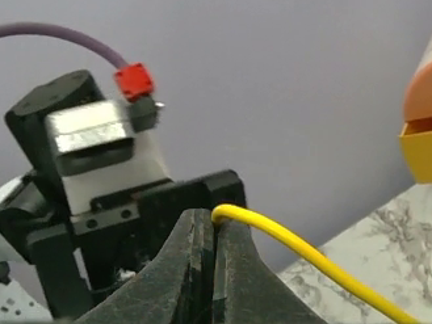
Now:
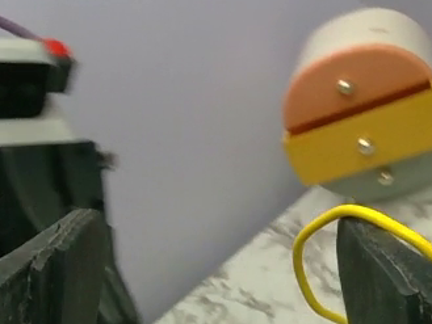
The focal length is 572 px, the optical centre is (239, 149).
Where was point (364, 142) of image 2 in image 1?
out of view
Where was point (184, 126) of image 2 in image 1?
[297, 101]
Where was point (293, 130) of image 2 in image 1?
[413, 124]
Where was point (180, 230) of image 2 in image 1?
[283, 205]
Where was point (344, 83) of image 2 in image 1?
out of view
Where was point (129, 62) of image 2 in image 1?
[246, 32]
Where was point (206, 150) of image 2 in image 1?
[318, 127]
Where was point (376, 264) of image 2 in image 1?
on the gripper
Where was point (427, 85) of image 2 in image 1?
out of view
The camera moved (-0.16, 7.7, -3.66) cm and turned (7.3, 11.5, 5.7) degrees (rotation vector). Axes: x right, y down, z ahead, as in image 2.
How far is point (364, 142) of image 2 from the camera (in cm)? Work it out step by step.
Match in image 1: out of view, so can't triangulate
Depth ≈ 75.8 cm
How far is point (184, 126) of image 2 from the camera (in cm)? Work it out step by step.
Match in image 1: (297, 101)
Lens distortion: small
With the camera's turn undone = (297, 101) rotated by (-7.3, -11.5, -5.7) degrees = (180, 174)
Disparity in y = 174 - 126 = 48 px
Pixels from centre = 174 - 149 = 25 px
Depth = (focal length · move down - pixels from centre · move ahead) / disparity = (572 · 7.7 - 25 · (-3.66)) / 48 = (4404.4 - (-91.5)) / 48 = 4495.9 / 48 = 93.7 cm
